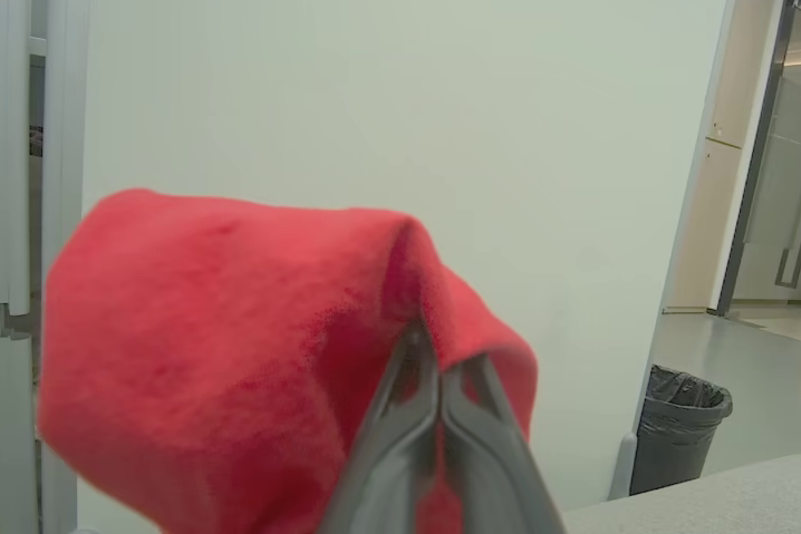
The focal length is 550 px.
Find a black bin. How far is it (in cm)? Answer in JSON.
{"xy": [678, 425], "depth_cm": 110.4}
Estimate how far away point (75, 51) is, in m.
0.53
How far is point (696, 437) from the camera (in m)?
1.13
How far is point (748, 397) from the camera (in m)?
2.28
